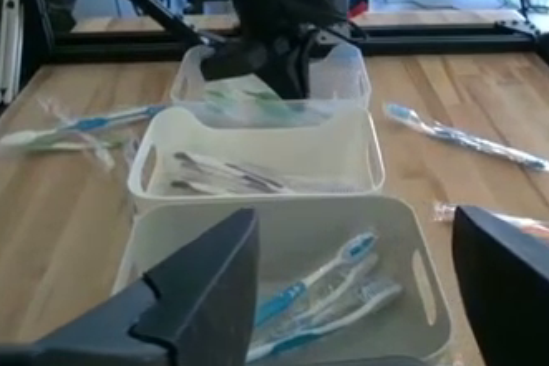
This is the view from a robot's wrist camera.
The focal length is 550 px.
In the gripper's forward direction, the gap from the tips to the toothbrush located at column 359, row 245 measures 23.7 cm.
